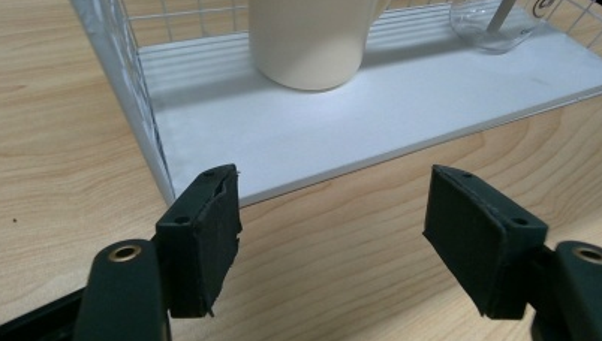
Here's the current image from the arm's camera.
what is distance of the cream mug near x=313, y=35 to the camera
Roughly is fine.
about 8 in
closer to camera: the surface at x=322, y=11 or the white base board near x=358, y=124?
the surface at x=322, y=11
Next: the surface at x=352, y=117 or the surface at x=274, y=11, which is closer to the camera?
the surface at x=274, y=11
